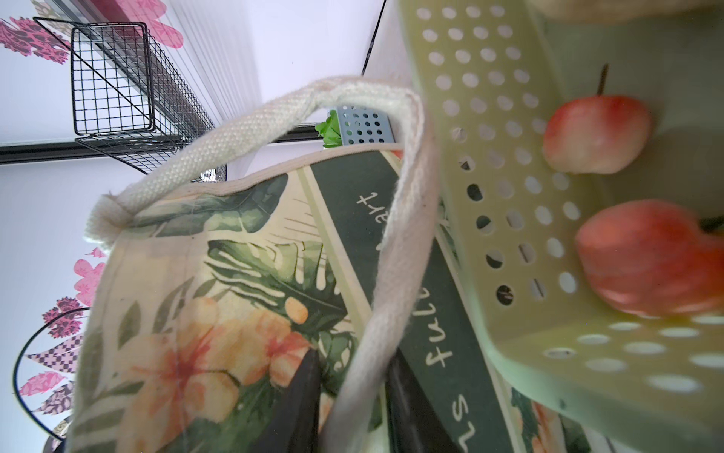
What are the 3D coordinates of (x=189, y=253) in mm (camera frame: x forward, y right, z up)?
(129, -83, -18)

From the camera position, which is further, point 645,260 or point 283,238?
point 283,238

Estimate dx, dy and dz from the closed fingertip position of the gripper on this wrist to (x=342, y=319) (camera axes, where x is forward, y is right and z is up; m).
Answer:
(0.034, -0.003, 0.001)

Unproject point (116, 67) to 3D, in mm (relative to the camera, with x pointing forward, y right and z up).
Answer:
(406, -378, 223)

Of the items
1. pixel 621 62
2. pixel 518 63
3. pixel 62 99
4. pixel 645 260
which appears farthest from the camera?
pixel 62 99

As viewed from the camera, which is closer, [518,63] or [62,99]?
[518,63]

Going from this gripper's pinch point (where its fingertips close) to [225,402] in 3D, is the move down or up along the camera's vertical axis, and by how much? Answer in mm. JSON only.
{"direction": "down", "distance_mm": 18}

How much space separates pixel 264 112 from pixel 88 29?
0.425m

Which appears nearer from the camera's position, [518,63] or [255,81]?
[518,63]

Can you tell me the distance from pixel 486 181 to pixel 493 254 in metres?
0.033

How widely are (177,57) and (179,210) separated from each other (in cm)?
46.9

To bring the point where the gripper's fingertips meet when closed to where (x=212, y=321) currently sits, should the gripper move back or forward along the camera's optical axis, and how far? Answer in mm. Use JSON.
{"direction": "forward", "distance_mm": 19}

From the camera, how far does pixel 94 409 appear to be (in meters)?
0.090

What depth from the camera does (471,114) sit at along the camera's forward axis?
0.129m

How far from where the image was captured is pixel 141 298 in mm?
112

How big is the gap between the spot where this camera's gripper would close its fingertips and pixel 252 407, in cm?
4.4

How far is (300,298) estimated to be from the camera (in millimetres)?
131

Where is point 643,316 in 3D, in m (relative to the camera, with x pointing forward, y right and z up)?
(0.094, 0.109, -0.035)

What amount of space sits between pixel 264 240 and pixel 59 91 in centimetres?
65.0

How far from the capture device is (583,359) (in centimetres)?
8.1

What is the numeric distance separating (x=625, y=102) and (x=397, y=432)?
14.0 cm

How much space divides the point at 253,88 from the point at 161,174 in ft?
1.715

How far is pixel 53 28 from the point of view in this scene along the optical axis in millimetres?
371

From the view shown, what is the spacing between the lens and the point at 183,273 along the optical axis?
0.402 feet

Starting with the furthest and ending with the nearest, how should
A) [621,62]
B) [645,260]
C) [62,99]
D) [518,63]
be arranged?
[62,99] → [518,63] → [621,62] → [645,260]

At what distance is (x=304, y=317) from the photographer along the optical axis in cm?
12.6

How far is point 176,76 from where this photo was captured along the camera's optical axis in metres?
0.494
